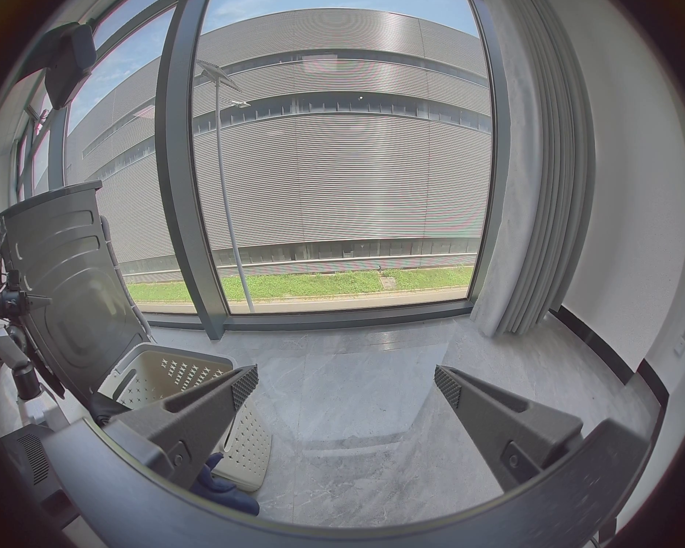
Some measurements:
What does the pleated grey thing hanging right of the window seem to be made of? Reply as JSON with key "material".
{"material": "fabric"}
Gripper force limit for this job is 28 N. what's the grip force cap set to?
28 N
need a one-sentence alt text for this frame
A wide-angle gripper view of a room with a grey tiled floor and a big window facing a ribbed grey building.
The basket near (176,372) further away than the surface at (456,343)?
no
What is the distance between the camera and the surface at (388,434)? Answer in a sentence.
In this image, the depth of the surface at (388,434) is roughly 481 mm.
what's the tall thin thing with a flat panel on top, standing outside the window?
It's a lamp post, apparently with a solar panel on top.
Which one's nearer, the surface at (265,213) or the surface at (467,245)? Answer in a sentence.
Measured from the camera, the closer of the surface at (265,213) and the surface at (467,245) is the surface at (265,213).
